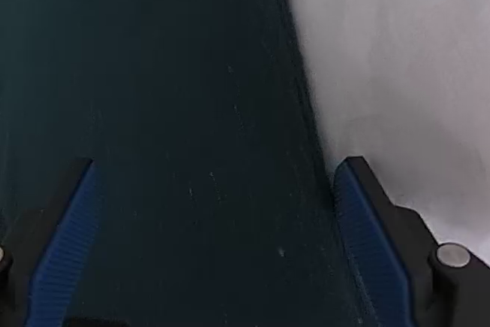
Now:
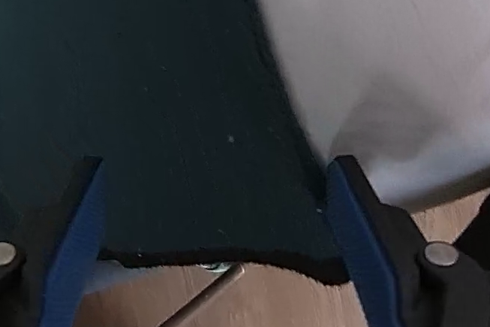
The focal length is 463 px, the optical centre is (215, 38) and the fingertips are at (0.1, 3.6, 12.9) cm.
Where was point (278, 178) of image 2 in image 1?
[323, 287]
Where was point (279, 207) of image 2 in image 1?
[322, 313]
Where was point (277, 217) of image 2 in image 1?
[319, 322]
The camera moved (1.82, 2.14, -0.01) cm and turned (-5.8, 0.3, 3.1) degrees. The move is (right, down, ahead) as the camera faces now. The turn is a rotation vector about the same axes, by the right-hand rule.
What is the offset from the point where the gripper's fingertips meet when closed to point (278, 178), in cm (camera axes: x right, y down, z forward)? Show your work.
In image 1: (323, 287)
Lens distortion: too large to triangulate
Depth by eye ~ 13.8 cm
Right of the camera = (x - centre x) * depth / focal length = (278 - 215) * 13.8 / 463 = 1.9 cm
Down from the camera = (y - centre y) * depth / focal length = (178 - 38) * 13.8 / 463 = 4.2 cm
From the fingertips = (right, down, depth) - fingertips = (1.9, 4.2, 13.8) - (0.1, 3.6, 12.9) = (1.8, 0.6, 0.9) cm
If I closed now, would that point be between the fingertips? maybe
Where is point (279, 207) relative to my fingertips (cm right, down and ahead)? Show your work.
In image 1: (322, 313)
Lens distortion: too large to triangulate
Depth by eye ~ 13.8 cm
Right of the camera ~ 2.0 cm
Down from the camera ~ 5.3 cm
From the fingertips = (right, down, depth) - fingertips = (2.0, 5.3, 13.8) - (0.1, 3.6, 12.9) = (1.9, 1.7, 0.9) cm
If I closed now, would that point be between the fingertips? no
